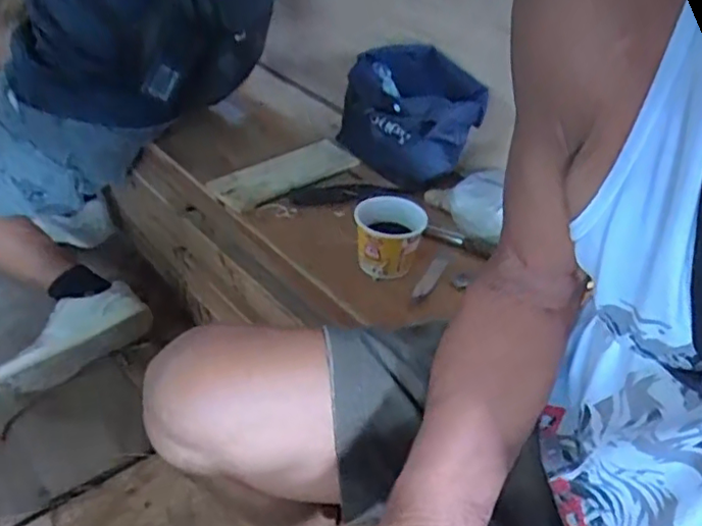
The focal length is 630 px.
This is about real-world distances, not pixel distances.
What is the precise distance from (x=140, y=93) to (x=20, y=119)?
210 millimetres

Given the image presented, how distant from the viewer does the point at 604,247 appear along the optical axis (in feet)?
0.94

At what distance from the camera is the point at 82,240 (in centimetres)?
120.1

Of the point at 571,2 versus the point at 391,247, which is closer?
the point at 571,2

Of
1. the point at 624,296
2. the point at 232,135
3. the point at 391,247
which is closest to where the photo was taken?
the point at 624,296

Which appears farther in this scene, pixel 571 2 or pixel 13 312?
pixel 13 312

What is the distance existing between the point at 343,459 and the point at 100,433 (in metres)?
0.64

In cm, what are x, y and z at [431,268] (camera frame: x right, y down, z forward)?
(11.0, 0.8, 86.4)

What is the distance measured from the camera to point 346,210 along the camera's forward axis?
0.95 metres

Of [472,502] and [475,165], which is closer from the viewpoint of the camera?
[472,502]

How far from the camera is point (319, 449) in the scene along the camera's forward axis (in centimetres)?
47.5

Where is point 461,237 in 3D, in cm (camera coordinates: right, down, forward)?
(16.0, -3.8, 90.6)

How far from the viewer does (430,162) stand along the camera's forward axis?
970 millimetres

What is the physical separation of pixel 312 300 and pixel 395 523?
456 millimetres

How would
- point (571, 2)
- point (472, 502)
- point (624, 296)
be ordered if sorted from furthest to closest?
point (472, 502)
point (624, 296)
point (571, 2)

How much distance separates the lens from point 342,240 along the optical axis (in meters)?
0.89

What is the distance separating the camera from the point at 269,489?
0.48 meters

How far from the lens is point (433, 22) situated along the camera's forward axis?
1.02 metres

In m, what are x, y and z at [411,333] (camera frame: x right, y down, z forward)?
(0.050, 0.059, 0.522)

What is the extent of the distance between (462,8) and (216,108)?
43.6 cm

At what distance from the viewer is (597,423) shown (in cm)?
40.4

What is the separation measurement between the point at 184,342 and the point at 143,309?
1.753 ft

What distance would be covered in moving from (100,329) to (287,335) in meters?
0.57
